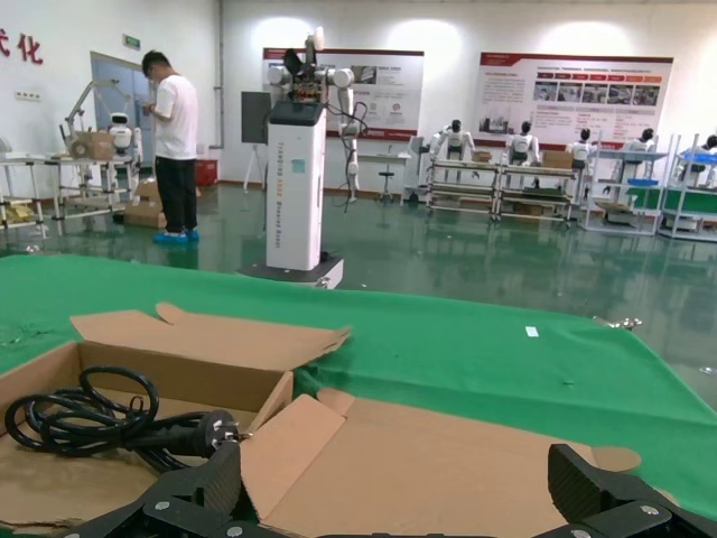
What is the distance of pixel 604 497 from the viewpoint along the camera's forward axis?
11.6 centimetres

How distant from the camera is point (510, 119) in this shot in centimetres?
609.9

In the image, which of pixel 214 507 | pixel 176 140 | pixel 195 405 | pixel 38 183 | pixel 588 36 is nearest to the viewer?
pixel 214 507

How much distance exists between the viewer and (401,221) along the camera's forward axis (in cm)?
544.6

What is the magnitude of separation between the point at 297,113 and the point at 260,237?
2.241 metres

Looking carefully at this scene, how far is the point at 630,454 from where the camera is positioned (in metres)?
0.417

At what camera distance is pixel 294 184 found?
2.556 meters

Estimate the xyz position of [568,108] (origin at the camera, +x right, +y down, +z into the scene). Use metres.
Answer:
(2.817, -2.219, 5.909)

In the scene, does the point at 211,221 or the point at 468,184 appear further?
the point at 468,184

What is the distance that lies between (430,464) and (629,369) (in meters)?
0.372

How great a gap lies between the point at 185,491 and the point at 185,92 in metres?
4.113

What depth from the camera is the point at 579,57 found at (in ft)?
18.739

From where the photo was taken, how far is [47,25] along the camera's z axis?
4.693 meters

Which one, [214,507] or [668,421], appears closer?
[214,507]

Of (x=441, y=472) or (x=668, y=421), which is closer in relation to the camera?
(x=441, y=472)

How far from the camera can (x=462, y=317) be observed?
0.748 m

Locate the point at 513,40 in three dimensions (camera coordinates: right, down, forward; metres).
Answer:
(2.054, -3.104, 5.852)

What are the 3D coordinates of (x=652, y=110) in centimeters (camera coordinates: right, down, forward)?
(382.9, -211.8, 569.7)

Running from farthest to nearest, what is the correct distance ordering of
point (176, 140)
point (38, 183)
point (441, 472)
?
point (38, 183), point (176, 140), point (441, 472)

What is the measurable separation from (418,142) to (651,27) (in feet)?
10.575

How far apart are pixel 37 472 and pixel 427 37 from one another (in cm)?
672.5

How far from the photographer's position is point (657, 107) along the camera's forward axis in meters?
5.676

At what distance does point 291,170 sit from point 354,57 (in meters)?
4.446
